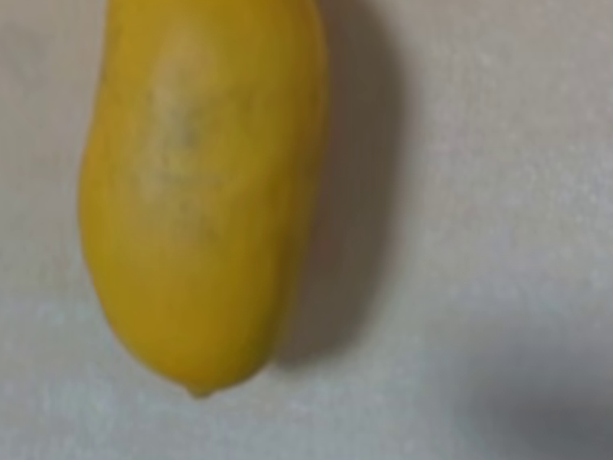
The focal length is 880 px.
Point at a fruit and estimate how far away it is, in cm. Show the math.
Position in the image: (208, 130)
Endpoints: (86, 150), (316, 186)
Apparent size = √((316 - 86)² + (186 - 150)²) = 233 px
True size ≈ 5.7 cm
Depth = focal length × true size / apparent size = 880 × 5.7 / 233 = 21.5 cm
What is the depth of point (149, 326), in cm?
21.7
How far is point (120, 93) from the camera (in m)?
0.20
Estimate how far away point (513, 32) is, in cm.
24.2
